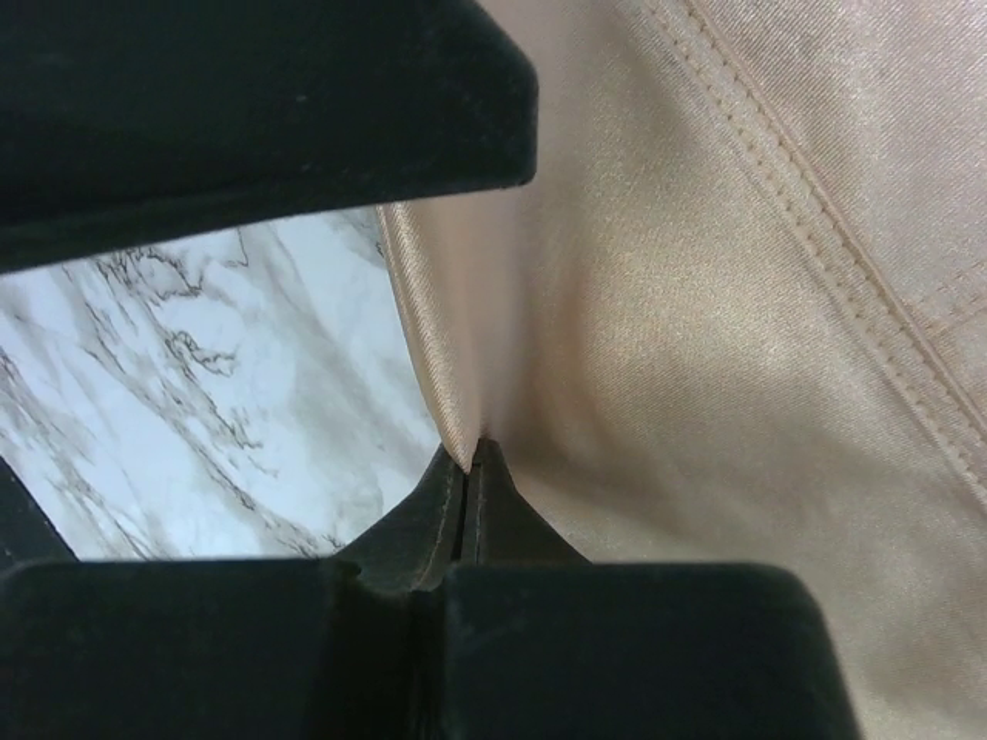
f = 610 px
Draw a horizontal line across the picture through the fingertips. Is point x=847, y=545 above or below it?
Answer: Below.
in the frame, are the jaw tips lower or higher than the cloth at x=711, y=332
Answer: Lower.
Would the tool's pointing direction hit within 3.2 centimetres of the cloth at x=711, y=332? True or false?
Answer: False.
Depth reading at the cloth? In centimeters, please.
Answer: 11.8 centimetres.
